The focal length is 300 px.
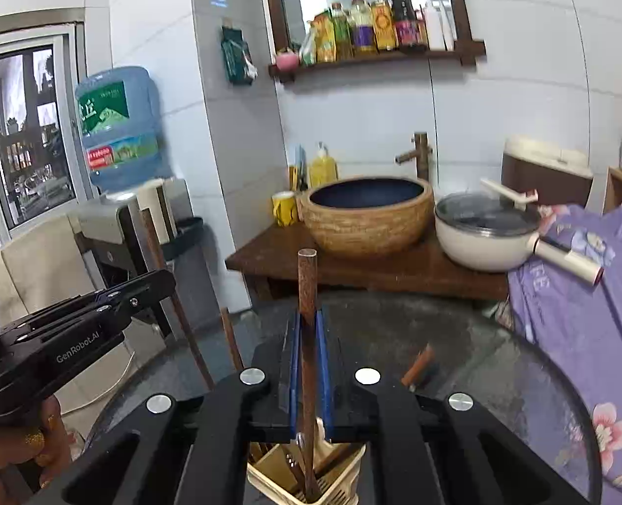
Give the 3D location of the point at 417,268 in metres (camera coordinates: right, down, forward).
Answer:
(0.260, 0.039, 0.710)

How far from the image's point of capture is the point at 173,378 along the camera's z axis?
481 millimetres

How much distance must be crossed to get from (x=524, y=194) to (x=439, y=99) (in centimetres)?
45.4

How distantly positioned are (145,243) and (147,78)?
0.536m

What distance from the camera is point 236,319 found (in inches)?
24.74

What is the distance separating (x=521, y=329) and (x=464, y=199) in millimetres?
369

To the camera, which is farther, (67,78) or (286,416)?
(67,78)

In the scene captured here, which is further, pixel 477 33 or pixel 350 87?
pixel 350 87

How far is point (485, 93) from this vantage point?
76.8cm

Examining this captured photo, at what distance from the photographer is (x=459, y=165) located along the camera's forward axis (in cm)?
92.0

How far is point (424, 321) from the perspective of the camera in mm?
542

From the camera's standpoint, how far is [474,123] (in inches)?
32.77

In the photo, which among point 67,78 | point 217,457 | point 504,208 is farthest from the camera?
point 67,78

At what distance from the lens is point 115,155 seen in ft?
2.370

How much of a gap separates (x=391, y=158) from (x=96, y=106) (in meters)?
0.985

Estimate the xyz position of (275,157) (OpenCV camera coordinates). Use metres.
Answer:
(-0.136, -0.360, 1.112)

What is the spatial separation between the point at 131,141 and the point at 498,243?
995mm

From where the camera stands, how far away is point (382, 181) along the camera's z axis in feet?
3.180

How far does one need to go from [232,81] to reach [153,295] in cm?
87.5

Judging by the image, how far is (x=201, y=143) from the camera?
833 mm

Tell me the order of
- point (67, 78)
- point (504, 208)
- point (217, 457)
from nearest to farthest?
point (217, 457), point (504, 208), point (67, 78)

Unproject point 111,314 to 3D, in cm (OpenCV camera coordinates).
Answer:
(-9.3, 3.0, 11.9)

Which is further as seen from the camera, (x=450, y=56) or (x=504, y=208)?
(x=450, y=56)
